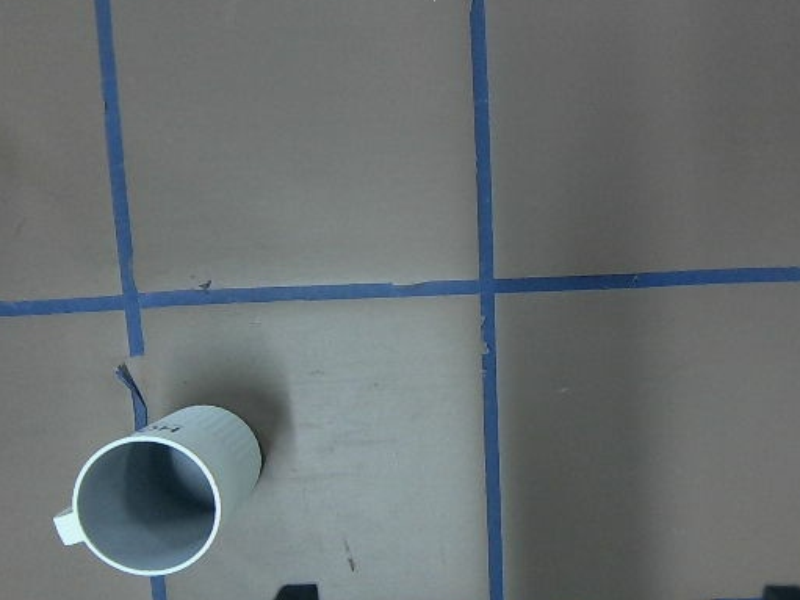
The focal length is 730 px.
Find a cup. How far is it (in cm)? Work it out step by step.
Position in the image: (155, 492)
Endpoints: (105, 561), (220, 408)
Span in the image = √((220 - 105)² + (561 - 408)²) = 191 px
Physical span ≈ 11.5 cm
Depth = focal length × physical span / span in the image = 730 × 11.5 / 191 = 44.0 cm
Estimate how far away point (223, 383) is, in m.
0.493
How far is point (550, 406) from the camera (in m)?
0.498
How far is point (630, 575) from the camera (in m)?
0.515
